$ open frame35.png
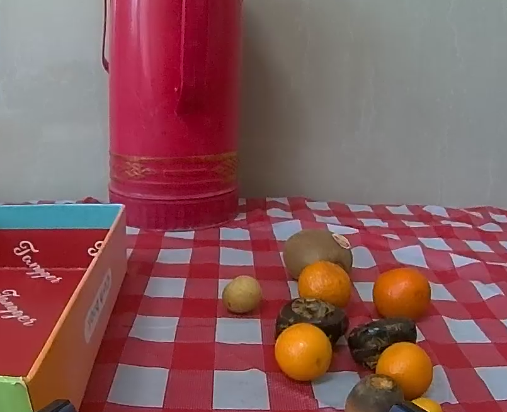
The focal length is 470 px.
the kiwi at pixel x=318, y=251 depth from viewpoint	35.3 centimetres
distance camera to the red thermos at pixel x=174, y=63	43.3 centimetres
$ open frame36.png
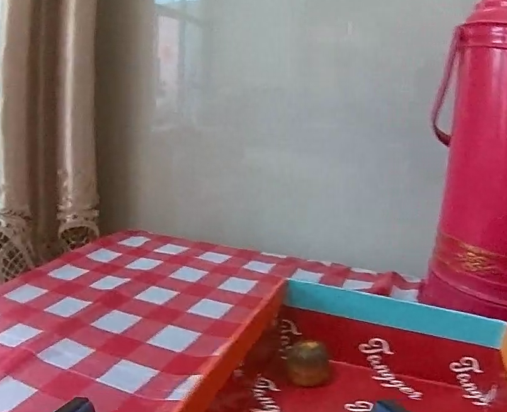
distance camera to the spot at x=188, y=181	63.3 centimetres
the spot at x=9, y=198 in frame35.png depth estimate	61.0 centimetres
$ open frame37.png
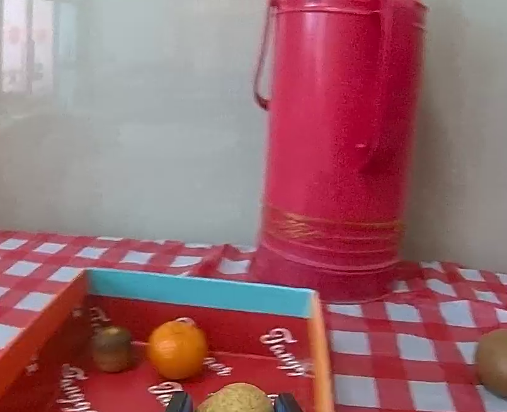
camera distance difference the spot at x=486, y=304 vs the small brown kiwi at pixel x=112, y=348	12.8 centimetres
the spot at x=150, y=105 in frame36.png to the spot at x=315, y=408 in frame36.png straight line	48.7 centimetres
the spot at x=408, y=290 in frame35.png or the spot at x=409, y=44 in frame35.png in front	The spot at x=408, y=290 in frame35.png
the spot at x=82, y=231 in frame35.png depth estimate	36.4 centimetres
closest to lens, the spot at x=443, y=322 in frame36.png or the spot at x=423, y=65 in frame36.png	The spot at x=443, y=322 in frame36.png
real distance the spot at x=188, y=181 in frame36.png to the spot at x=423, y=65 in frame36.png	33.7 centimetres
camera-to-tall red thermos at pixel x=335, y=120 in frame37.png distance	38.4 centimetres
